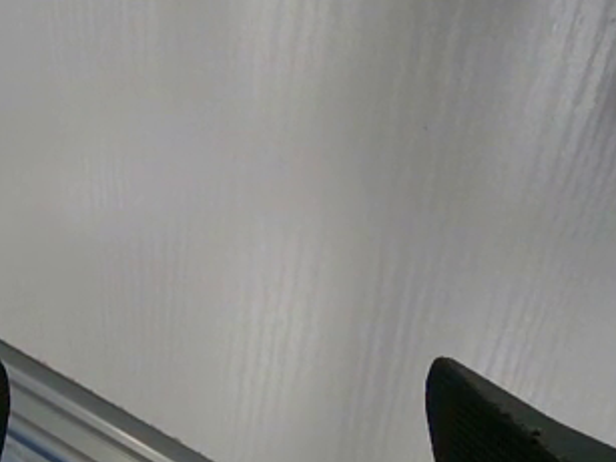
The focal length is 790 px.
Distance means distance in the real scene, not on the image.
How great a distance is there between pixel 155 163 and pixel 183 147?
1.6 centimetres

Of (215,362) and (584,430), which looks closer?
(584,430)

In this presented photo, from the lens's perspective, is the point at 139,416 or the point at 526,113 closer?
the point at 526,113

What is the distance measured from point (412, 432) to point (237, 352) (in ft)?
0.230

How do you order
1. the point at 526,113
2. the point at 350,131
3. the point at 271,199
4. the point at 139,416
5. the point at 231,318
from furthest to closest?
the point at 139,416 → the point at 231,318 → the point at 271,199 → the point at 350,131 → the point at 526,113

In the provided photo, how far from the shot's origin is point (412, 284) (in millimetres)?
234

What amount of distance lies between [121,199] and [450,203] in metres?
0.123

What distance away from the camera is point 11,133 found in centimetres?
29.1

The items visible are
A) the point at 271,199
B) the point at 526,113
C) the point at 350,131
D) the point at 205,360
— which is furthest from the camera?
the point at 205,360

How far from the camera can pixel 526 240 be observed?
209mm

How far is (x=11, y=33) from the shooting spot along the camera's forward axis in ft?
0.861

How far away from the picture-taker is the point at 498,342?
0.755 feet

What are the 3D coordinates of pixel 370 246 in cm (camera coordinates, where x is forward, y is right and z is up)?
(23.4, 1.8, -0.5)

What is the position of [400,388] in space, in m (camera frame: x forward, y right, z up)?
(0.259, 0.030, -0.052)

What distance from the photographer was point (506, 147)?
0.198m

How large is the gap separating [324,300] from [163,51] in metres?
0.092

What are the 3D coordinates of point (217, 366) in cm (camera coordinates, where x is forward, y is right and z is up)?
(30.3, -3.5, -5.3)

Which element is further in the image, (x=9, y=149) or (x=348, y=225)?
(x=9, y=149)

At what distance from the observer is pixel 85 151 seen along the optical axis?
0.276 metres

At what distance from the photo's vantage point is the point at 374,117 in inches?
8.34

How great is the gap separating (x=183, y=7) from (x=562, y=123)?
0.350 ft

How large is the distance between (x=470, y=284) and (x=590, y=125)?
58mm

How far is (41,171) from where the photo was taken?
11.58 inches
